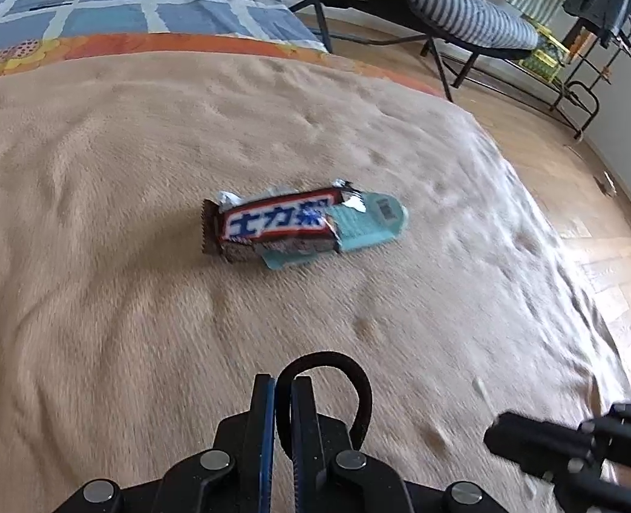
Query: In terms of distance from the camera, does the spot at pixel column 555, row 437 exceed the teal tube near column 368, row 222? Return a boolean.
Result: False
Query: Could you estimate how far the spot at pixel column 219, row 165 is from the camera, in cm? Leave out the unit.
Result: 22.7
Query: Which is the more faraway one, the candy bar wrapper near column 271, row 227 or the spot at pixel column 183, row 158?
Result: spot at pixel column 183, row 158
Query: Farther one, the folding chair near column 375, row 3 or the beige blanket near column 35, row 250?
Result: folding chair
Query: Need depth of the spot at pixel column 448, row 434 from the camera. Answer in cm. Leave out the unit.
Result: 17.8
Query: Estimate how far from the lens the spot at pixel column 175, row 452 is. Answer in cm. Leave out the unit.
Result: 12.8
